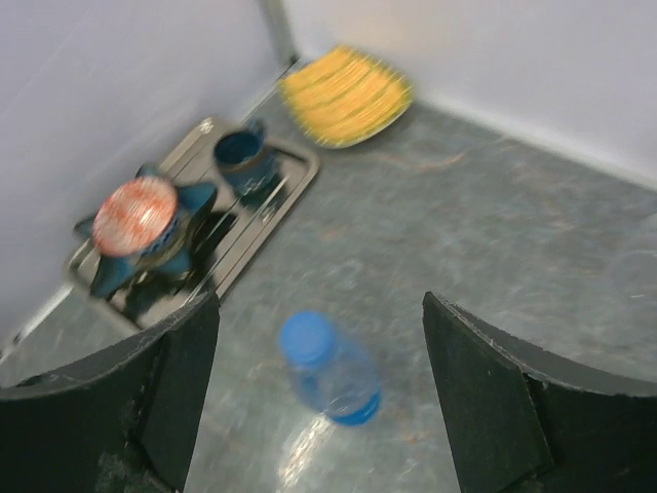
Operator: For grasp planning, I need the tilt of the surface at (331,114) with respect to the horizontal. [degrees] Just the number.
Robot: 12
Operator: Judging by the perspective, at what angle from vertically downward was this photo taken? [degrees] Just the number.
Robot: 31
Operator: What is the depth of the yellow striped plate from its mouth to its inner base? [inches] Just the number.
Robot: 0.9
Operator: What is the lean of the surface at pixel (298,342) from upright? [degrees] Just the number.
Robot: 87
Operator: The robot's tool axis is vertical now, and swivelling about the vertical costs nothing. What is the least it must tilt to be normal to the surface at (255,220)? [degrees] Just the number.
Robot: 3
